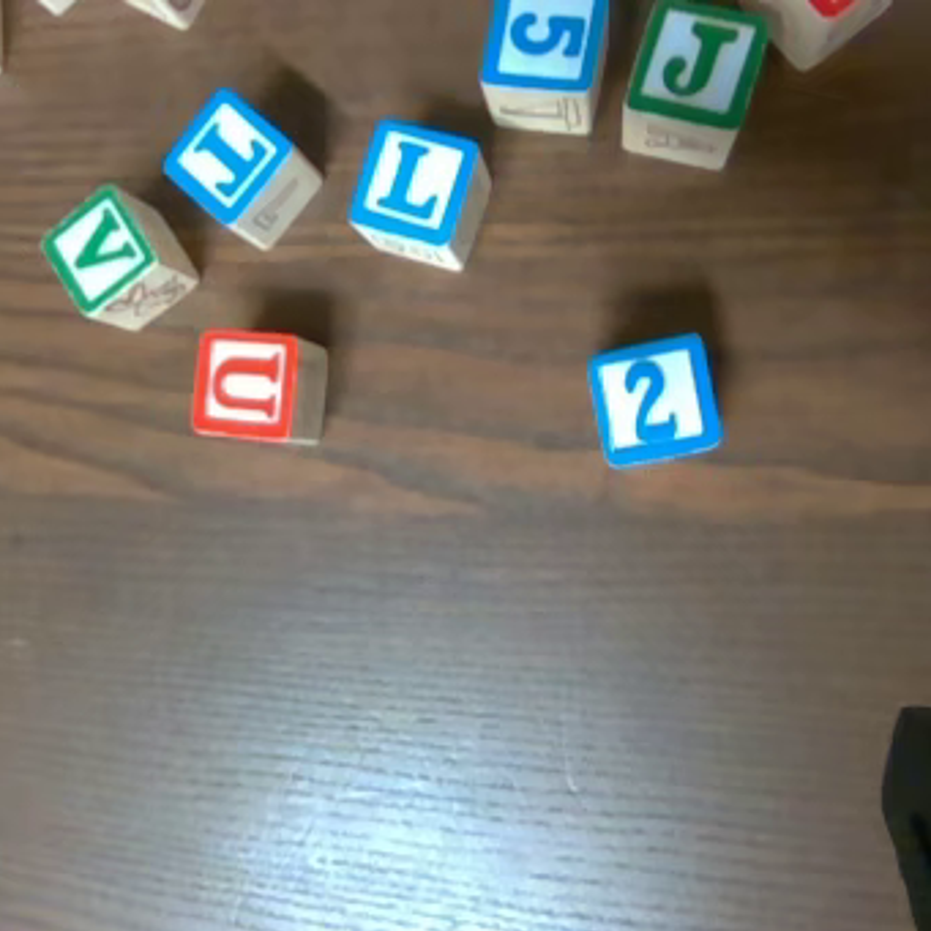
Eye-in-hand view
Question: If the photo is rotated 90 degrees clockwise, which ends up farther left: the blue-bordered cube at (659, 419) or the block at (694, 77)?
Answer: the blue-bordered cube

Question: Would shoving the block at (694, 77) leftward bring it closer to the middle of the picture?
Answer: yes

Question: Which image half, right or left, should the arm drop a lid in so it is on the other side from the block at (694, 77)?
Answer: left

